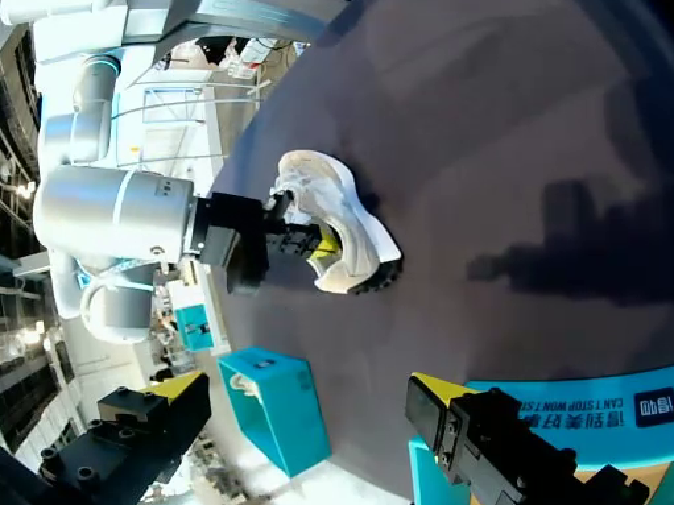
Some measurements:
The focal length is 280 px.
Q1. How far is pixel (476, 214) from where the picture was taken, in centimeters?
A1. 29.8

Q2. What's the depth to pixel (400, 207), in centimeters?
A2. 38.2

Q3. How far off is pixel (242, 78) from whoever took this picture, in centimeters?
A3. 215.7

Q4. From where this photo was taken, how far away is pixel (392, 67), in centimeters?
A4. 34.0

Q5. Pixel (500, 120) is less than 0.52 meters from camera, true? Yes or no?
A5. Yes

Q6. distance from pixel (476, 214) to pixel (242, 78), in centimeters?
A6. 266.6

